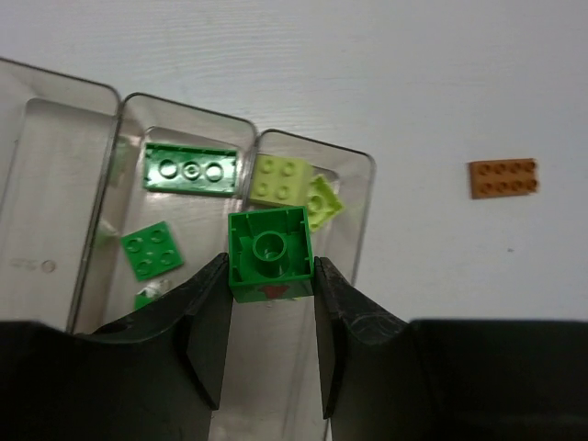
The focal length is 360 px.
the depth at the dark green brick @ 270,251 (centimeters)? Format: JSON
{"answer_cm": 14.7}
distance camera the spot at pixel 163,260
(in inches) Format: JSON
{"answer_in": 10.0}
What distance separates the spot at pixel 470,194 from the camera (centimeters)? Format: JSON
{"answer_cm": 31.8}
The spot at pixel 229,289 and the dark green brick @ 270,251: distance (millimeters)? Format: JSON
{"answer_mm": 25}
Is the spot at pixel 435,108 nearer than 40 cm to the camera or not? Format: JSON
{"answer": true}
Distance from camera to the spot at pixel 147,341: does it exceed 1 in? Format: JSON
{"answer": true}
